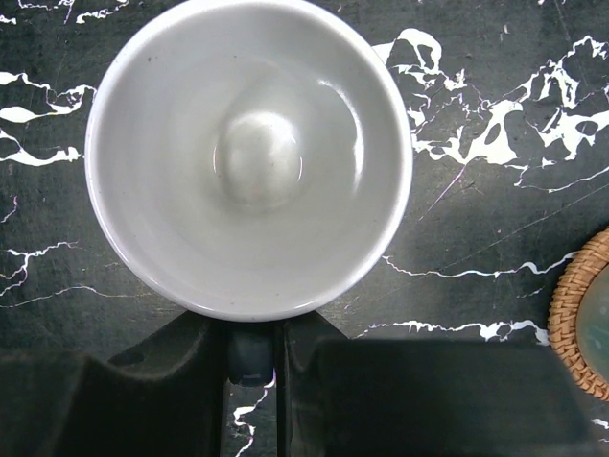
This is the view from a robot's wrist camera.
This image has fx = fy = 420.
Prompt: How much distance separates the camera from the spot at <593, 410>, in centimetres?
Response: 22.2 cm

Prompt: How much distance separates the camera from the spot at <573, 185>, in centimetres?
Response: 19.7 cm

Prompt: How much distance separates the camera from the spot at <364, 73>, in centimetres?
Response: 8.9 cm

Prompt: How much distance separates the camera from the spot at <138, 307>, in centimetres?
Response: 18.7 cm

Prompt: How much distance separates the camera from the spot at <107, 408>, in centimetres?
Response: 3.7 cm

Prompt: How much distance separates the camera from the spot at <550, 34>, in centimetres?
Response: 18.3 cm

